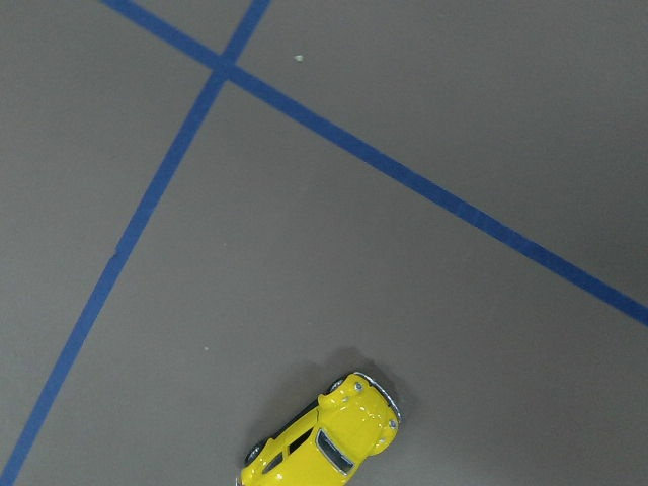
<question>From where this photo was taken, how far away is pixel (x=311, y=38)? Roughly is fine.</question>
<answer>11 inches</answer>
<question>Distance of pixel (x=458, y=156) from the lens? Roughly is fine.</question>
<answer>11 inches</answer>
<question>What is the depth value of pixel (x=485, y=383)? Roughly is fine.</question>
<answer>12 inches</answer>
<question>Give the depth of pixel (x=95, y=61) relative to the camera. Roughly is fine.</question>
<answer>11 inches</answer>
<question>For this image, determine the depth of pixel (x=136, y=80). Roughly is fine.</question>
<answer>11 inches</answer>
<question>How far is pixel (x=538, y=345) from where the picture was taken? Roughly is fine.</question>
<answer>11 inches</answer>
